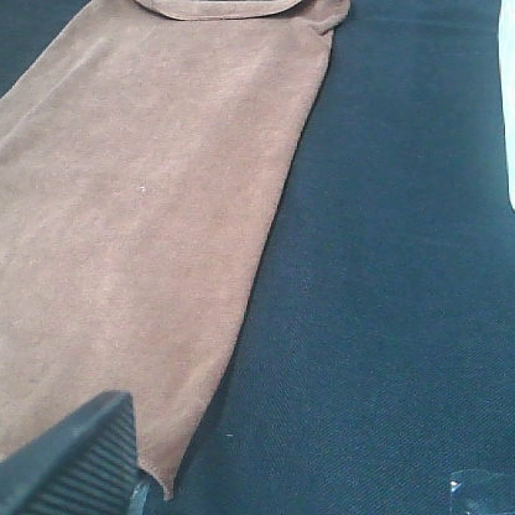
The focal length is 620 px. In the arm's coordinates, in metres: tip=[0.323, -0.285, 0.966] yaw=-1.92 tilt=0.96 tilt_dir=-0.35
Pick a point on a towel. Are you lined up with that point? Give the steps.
Towel: at (107, 237)
Where the gripper would land if lowered straight down: below the picture
Offset right in the picture ≈ -0.159 m
Offset up in the picture ≈ 0.249 m
Picture right, in the arm's axes = (cos(yaw), sin(yaw)) = (cos(-1.92), sin(-1.92)) = (-0.342, -0.940)
Picture up, in the arm's axes = (-sin(yaw), cos(yaw)) = (0.940, -0.342)
Move = offset right · picture right + offset up · picture up = -0.159 · (-0.342, -0.940) + 0.249 · (0.940, -0.342) = (0.288, 0.064) m
New position = tip + move = (0.323, -0.285) + (0.288, 0.064) = (0.611, -0.221) m
Distance to move = √(0.288² + 0.064²) = 0.295 m
Lined up (within 0.02 m)? 0.295 ≥ 0.02, so no
